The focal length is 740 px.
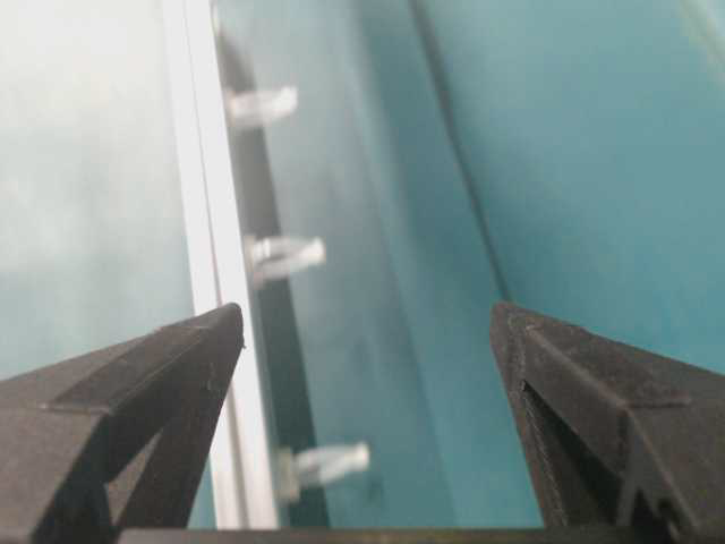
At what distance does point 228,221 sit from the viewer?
42.2cm

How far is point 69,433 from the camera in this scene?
0.280ft

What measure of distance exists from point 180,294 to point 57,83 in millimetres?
210

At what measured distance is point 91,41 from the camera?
1.874 ft

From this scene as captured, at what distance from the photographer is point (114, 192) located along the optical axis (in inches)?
19.92

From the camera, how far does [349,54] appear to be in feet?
1.830

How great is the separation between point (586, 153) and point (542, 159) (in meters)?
0.031

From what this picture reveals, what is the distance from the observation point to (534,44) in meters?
0.555

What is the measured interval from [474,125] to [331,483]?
10.58 inches

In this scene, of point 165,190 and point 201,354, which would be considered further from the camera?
point 165,190

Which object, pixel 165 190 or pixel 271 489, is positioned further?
pixel 165 190

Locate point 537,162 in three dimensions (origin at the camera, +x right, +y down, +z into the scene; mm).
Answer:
(123, -82, 506)

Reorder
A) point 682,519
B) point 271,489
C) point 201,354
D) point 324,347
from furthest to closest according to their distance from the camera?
point 324,347 → point 271,489 → point 201,354 → point 682,519

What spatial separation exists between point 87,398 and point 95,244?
0.416 meters

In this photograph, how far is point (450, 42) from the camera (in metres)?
0.560

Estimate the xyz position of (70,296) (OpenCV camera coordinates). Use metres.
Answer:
(-0.183, 0.009, 0.470)

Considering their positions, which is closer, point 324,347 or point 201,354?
point 201,354

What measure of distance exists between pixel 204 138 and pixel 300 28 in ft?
0.554

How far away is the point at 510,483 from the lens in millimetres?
410

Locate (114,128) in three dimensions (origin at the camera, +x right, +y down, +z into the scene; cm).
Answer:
(-17.5, -11.1, 53.2)

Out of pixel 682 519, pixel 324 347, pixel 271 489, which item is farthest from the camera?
pixel 324 347

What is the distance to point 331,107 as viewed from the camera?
0.536m

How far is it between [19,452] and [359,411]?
358mm
